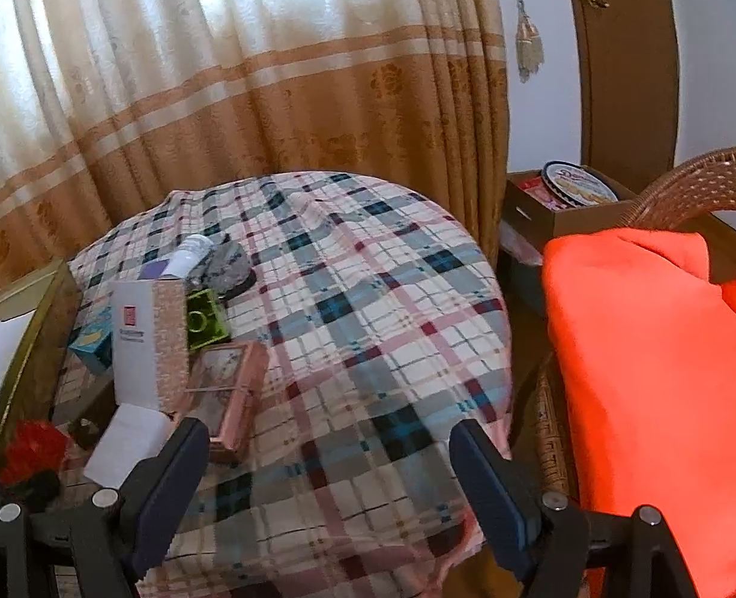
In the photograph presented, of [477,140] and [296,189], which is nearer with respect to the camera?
[296,189]

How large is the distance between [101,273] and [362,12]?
71.0 cm

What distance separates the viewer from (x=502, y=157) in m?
0.820

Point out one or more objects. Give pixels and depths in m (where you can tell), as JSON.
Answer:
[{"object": "pink case", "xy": [228, 391], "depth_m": 0.178}, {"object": "wicker chair", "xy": [714, 180]}, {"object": "orange cloth", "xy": [672, 391]}, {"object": "green block", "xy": [204, 321], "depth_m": 0.208}]

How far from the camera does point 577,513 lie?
0.064 meters

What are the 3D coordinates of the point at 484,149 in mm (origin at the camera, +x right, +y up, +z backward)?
(277, 349, -788)

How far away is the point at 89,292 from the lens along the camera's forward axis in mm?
338

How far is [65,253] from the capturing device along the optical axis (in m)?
0.575

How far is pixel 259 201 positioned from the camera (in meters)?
0.415

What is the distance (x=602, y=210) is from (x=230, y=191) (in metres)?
0.857

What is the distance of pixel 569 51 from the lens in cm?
86.9

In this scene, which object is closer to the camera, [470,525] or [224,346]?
[470,525]

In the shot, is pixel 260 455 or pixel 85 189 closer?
pixel 260 455

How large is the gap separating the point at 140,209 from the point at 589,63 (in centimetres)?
139.1

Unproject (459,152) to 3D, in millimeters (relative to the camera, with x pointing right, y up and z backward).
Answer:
(211, 330, -771)

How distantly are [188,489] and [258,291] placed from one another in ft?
0.678

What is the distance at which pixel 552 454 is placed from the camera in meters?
0.314

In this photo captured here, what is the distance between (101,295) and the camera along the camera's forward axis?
0.323 metres
